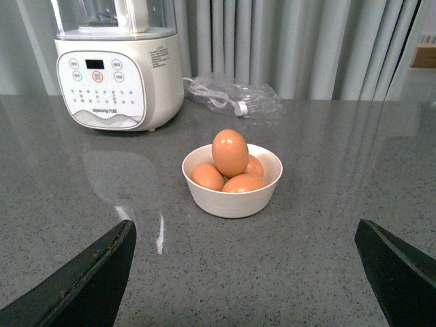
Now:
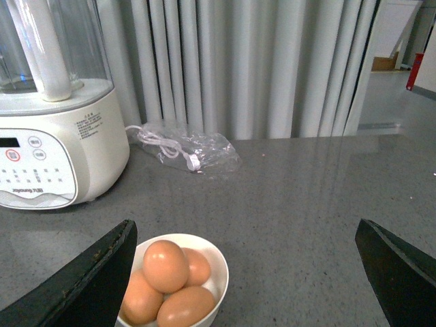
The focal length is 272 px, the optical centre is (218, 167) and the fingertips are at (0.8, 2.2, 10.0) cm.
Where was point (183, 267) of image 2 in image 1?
[245, 155]
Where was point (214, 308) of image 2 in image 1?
[268, 185]
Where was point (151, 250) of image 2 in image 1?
[220, 137]
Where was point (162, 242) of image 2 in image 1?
[229, 131]
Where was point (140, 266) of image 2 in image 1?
[207, 159]
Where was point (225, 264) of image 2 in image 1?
[279, 162]
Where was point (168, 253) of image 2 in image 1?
[235, 140]
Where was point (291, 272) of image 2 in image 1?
[333, 185]
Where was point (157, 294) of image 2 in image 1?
[221, 176]
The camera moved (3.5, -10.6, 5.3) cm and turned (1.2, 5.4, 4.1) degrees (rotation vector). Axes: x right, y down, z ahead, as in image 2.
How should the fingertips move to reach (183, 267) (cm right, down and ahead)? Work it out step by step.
Same point in image 1: (245, 155)
Lens distortion: small
With the camera's turn undone = (245, 155) rotated by (-1.2, -5.4, -4.1) degrees = (219, 160)
Parallax in y = 160 - 267 = -107 px
Pixels from centre = 160 - 167 = -7 px
Depth = (focal length · move down - pixels from centre · move ahead) / parallax = (272 · (-10.6) - (-7) · 5.3) / (-107) = (-2883.2 - (-37.1)) / (-107) = -2846.1 / (-107) = 26.6 cm
Right of the camera = (x - centre x) · depth / focal length = (183 - 218) · 26.6 / 272 = -3.4 cm
Down from the camera = (y - centre y) · depth / focal length = (267 - 167) · 26.6 / 272 = 9.8 cm
From the fingertips = (right, down, depth) - fingertips = (-3.4, 9.8, 26.6) - (0.8, 2.2, 10.0) = (-4.2, 7.6, 16.6) cm
Between the fingers? no
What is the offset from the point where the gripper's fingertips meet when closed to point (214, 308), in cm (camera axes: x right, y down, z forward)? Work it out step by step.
Same point in image 1: (268, 185)
Lens distortion: small
With the camera's turn undone = (268, 185) rotated by (-1.2, -5.4, -4.1) degrees = (243, 188)
Parallax in y = 188 - 308 = -120 px
Pixels from centre = 188 - 167 = 21 px
Depth = (focal length · move down - pixels from centre · move ahead) / parallax = (272 · (-10.6) - 21 · 5.3) / (-120) = (-2883.2 - 111.3) / (-120) = -2994.5 / (-120) = 25.0 cm
Right of the camera ≈ -0.4 cm
Down from the camera ≈ 13.2 cm
From the fingertips = (right, down, depth) - fingertips = (-0.4, 13.2, 25.0) - (0.8, 2.2, 10.0) = (-1.2, 11.0, 15.0) cm
Between the fingers? no
